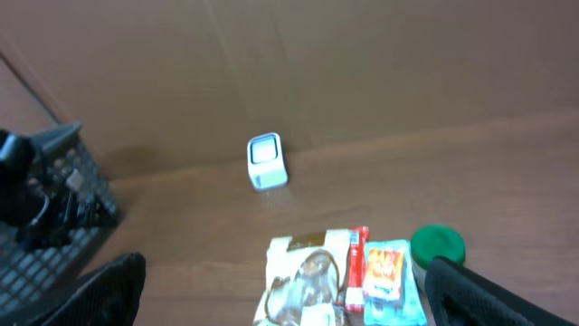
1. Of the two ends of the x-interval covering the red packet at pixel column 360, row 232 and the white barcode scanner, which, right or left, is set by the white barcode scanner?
left
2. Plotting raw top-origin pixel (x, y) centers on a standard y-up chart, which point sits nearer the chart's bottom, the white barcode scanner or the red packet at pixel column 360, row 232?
the white barcode scanner
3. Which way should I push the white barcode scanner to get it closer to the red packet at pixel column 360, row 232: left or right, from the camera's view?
right
